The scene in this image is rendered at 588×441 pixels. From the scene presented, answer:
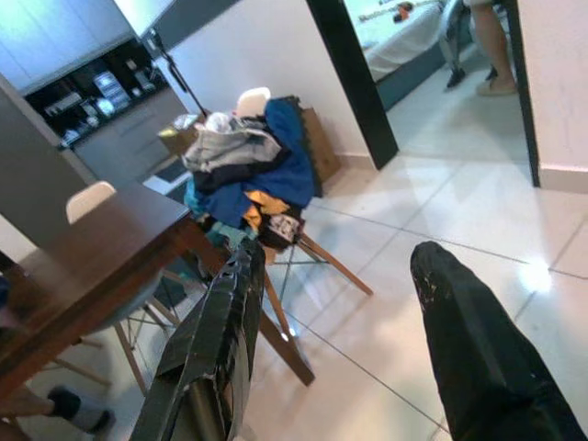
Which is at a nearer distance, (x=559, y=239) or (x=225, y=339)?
(x=225, y=339)

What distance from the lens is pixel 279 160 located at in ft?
3.288

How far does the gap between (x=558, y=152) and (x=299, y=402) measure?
3.612 feet

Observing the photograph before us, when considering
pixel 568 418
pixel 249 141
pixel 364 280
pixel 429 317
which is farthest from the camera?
pixel 364 280

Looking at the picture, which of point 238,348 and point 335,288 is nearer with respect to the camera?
point 238,348

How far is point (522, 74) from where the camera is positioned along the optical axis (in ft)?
3.632

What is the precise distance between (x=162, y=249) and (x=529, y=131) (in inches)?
45.50

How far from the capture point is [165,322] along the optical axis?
1.658 metres

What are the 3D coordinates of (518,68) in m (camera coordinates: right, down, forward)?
(0.651, -0.453, 1.103)

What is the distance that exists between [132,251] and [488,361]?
0.805 m

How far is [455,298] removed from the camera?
3.13 inches

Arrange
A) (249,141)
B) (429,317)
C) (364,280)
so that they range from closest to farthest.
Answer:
(429,317)
(249,141)
(364,280)

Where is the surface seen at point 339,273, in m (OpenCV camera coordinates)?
(0.156, 0.193, 1.405)

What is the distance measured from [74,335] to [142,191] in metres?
0.504

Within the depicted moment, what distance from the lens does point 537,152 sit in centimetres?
122.0

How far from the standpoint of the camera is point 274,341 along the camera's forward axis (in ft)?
3.318

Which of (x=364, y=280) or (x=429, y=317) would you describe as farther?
(x=364, y=280)

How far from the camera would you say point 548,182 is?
125.3cm

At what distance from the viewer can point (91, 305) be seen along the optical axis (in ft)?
2.394

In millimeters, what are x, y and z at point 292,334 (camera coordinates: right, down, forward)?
(-18, 386, 1282)

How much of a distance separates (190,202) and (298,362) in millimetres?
557

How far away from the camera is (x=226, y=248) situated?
40.01 inches

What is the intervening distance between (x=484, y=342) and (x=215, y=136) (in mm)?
965
